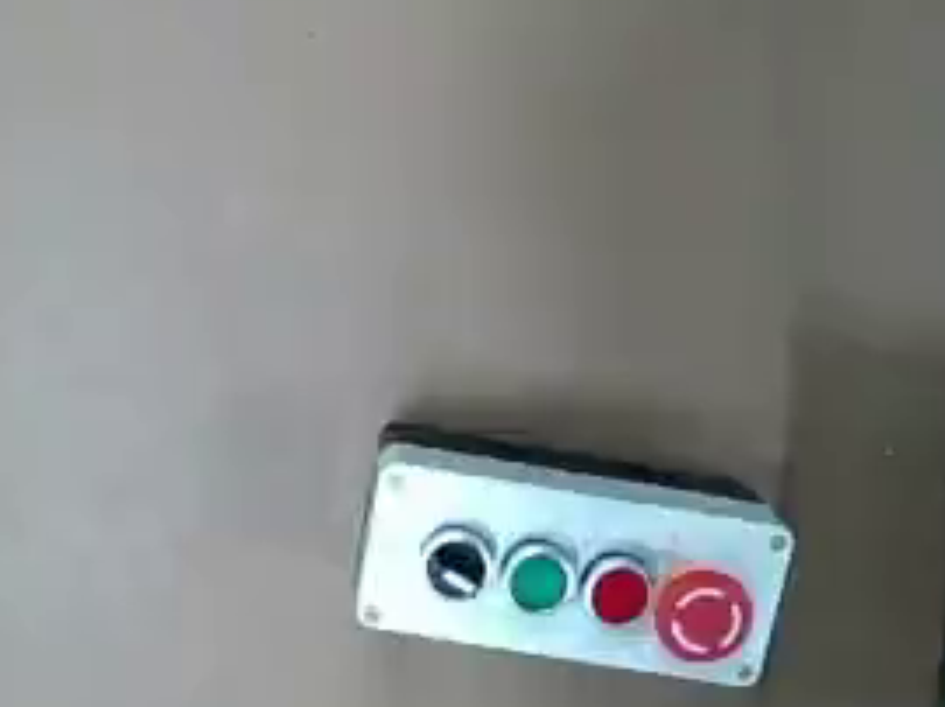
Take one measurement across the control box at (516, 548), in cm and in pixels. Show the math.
Real size ≈ 17.3 cm
Edges: (365, 522), (782, 594)
Apparent size = √((782 - 365)² + (594 - 522)²) = 423 px
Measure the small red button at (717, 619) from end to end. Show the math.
Real size ≈ 3.7 cm
Edges: (660, 605), (752, 628)
Apparent size = √((752 - 660)² + (628 - 605)²) = 95 px
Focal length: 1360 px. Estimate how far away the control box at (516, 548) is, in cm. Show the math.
Distance = focal length × real size / apparent size = 1360 × 17.3 / 423 = 55.6 cm
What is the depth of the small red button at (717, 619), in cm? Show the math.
Distance = focal length × real size / apparent size = 1360 × 3.7 / 95 = 53.0 cm
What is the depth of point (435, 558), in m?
0.550
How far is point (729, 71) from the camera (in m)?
0.573
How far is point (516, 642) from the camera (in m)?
0.552
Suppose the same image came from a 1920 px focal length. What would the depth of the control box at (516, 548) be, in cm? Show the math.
Distance = focal length × real size / apparent size = 1920 × 17.3 / 423 = 78.5 cm
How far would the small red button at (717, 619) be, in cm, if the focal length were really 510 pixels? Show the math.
Distance = focal length × real size / apparent size = 510 × 3.7 / 95 = 19.9 cm
